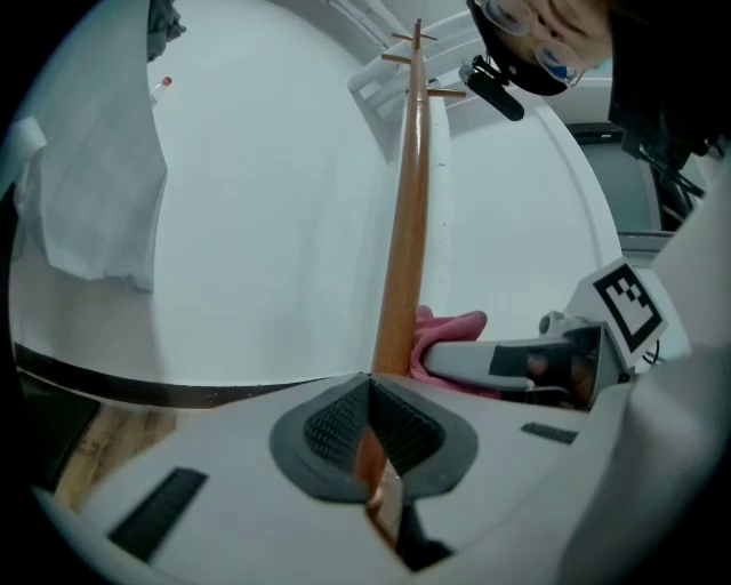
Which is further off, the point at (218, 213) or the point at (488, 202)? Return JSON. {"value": "point at (488, 202)"}
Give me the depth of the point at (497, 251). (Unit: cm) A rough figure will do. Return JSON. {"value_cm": 49}
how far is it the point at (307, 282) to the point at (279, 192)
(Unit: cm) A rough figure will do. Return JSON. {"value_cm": 32}
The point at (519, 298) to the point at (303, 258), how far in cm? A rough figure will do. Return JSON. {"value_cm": 72}
